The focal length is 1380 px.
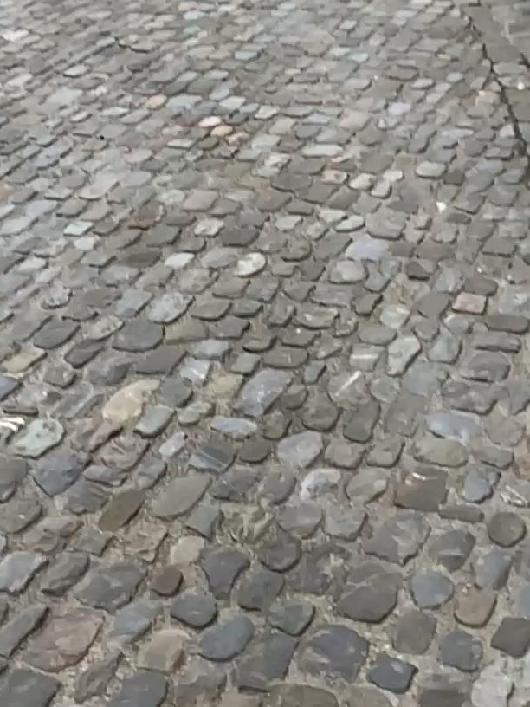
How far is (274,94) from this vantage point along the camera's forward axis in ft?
15.2

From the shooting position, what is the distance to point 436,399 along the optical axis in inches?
114

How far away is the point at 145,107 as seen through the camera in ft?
15.0

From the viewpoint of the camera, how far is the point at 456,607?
7.66 feet

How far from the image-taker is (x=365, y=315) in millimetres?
3235

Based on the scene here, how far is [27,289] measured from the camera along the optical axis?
3.42 meters

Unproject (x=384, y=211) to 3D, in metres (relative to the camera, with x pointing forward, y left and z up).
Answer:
(3.76, -0.33, 0.39)

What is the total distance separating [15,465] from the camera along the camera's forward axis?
274cm

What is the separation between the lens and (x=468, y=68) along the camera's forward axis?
4788 millimetres

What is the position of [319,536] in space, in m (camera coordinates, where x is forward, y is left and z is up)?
(2.51, -0.10, -0.32)

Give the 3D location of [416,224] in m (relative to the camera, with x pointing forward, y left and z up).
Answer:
(3.68, -0.41, 0.34)

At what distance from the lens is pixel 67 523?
257 centimetres
